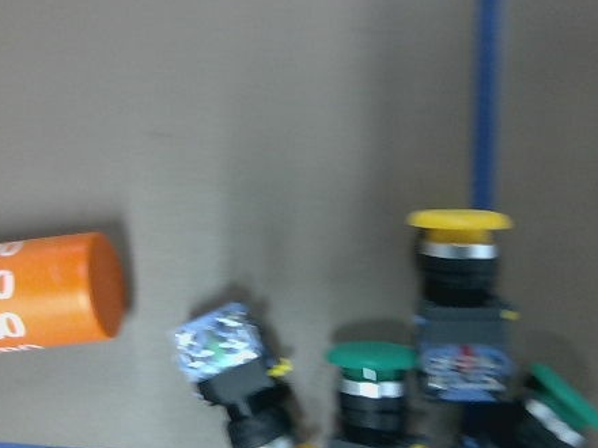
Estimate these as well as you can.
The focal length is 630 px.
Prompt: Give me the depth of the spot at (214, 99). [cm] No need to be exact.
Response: Looks like 28 cm.

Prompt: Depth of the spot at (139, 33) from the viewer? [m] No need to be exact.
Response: 0.28 m.

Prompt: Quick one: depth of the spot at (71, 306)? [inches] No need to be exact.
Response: Roughly 10 in from the viewpoint.

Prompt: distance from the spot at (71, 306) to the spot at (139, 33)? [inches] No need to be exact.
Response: It's about 5 in.

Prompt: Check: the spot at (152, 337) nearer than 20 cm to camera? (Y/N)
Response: N

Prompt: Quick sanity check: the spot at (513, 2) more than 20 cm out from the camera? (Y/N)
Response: Y

